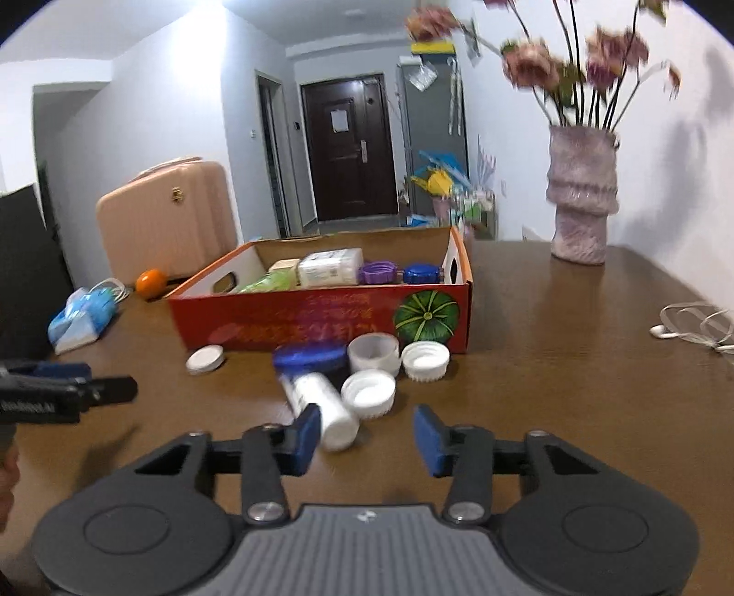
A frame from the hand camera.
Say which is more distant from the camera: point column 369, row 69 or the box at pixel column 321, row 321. Point column 369, row 69 is further.
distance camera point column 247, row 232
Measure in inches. Point column 247, row 232 sits about 113.3 in away.
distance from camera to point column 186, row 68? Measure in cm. I'd say 199.9 cm.
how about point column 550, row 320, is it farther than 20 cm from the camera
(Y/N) Y.
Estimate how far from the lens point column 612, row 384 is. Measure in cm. I'd estimate 24.3 cm.
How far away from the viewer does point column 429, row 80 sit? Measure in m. Depth: 2.359 m.
